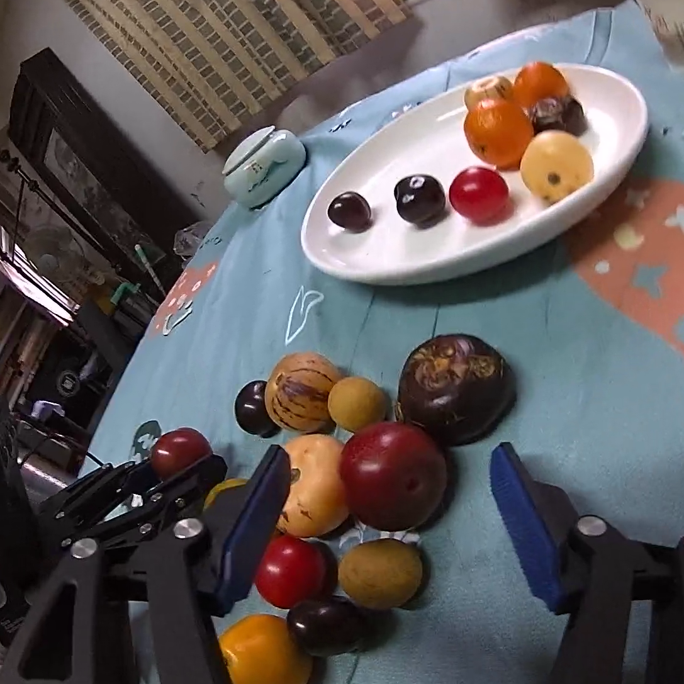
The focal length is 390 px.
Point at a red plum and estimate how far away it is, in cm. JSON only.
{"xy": [394, 476], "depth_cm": 12.1}
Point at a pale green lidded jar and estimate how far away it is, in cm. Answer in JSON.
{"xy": [265, 165], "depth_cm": 48.4}
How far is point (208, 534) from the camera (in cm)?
7.2
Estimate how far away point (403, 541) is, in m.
0.137
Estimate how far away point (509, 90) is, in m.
0.248
